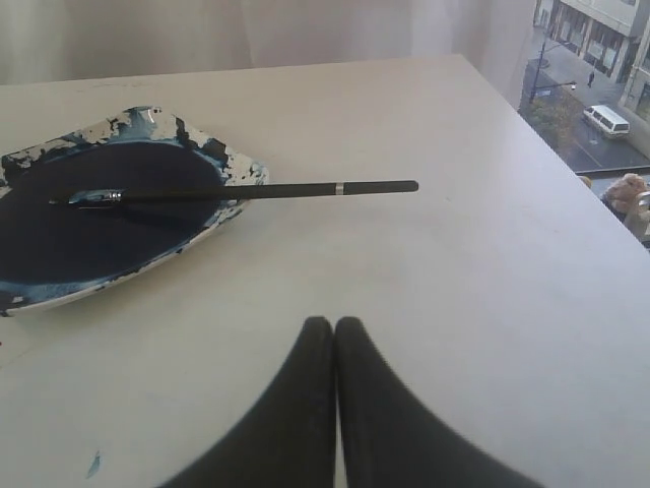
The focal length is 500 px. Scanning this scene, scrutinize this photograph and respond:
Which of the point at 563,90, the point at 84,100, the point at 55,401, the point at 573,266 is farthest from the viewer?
the point at 563,90

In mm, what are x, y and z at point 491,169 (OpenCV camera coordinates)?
(155, -50, 470)

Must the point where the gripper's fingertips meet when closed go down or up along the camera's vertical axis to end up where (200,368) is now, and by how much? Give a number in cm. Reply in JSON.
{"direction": "down", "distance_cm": 5.3}

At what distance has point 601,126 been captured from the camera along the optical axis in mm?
2200

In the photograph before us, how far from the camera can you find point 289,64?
0.769 m

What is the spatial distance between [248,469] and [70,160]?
49.9 cm

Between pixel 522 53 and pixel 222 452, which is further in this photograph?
pixel 522 53

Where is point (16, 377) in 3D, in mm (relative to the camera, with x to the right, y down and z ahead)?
(-182, 92, 298)

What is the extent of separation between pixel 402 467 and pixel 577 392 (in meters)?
0.261

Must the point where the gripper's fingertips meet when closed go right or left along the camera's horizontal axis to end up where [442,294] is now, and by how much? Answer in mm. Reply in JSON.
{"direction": "right", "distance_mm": 78}

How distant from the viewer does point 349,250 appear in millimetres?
383

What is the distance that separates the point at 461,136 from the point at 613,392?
1.012 feet

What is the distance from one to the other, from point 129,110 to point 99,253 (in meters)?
0.212

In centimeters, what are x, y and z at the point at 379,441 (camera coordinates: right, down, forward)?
(0.7, 3.0, 6.9)

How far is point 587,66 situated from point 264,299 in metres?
2.678

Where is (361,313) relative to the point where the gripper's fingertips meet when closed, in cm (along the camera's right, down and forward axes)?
(2.2, 2.6, 21.0)

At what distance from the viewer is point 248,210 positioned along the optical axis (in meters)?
0.429

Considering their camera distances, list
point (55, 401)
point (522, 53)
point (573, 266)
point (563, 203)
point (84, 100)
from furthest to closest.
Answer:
point (522, 53), point (84, 100), point (563, 203), point (573, 266), point (55, 401)

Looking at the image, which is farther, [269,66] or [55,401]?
[269,66]

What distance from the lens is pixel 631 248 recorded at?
375 mm

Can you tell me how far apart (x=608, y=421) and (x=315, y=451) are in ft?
0.846

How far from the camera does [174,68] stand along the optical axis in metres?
0.764

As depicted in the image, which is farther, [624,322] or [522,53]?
[522,53]

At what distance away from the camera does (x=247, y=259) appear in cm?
37.8

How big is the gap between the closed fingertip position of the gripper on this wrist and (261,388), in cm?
18.2

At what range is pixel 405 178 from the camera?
1.522 feet

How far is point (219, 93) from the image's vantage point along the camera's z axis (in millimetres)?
639
